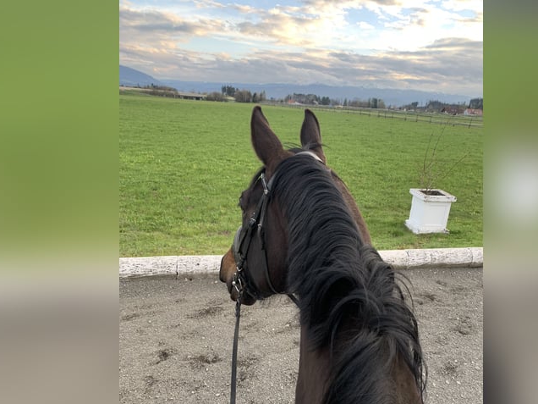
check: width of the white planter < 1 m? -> Yes
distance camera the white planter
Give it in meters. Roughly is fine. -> 4.7 m
